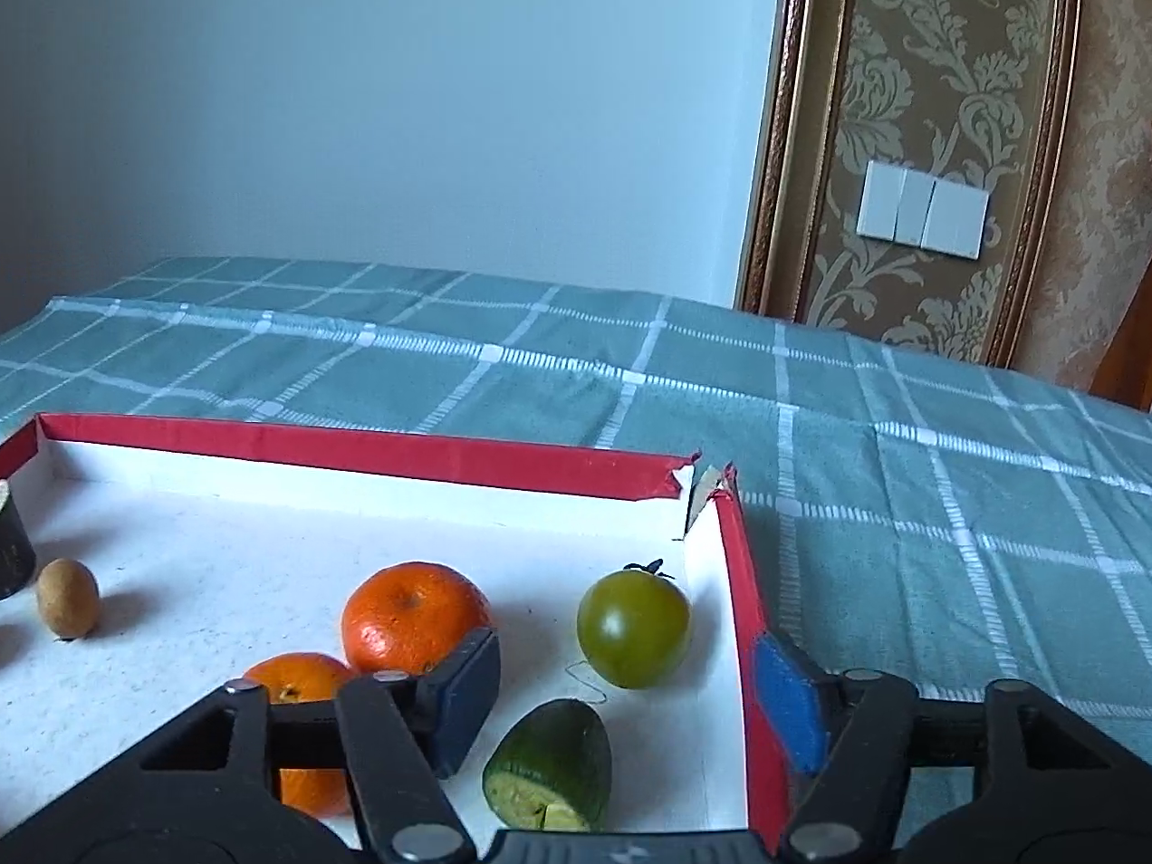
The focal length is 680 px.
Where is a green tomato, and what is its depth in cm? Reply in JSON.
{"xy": [632, 622], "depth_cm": 18.9}
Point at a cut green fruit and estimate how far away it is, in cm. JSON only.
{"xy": [546, 778], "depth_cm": 14.2}
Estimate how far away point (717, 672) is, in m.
0.198
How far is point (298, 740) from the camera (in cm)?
8.3
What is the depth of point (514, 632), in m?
0.215
